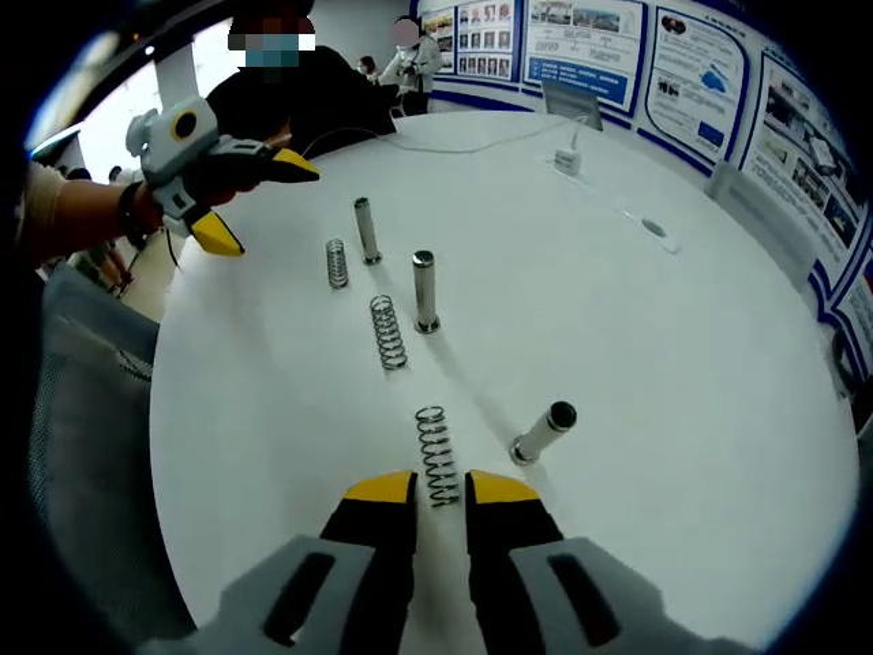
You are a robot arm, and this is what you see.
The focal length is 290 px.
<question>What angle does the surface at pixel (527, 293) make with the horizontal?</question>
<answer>about 0°</answer>
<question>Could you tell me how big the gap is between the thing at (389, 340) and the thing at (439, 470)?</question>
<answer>about 3 cm</answer>
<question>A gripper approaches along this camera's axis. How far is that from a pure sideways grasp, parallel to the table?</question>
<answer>about 52°</answer>
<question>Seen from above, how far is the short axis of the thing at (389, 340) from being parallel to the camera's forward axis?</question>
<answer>about 73°</answer>
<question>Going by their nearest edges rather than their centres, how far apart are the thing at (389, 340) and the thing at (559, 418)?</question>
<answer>about 8 cm</answer>
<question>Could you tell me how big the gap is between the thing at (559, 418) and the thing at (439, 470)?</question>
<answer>about 3 cm</answer>
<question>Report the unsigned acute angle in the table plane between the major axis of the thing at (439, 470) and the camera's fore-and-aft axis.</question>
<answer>about 10°</answer>
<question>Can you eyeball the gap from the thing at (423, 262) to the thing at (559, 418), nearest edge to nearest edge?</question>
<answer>about 8 cm</answer>
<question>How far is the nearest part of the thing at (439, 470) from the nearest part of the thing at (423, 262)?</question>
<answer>about 5 cm</answer>
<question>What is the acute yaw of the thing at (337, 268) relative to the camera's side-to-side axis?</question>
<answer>about 71°</answer>
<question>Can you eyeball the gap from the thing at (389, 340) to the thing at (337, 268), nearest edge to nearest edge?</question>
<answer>about 3 cm</answer>
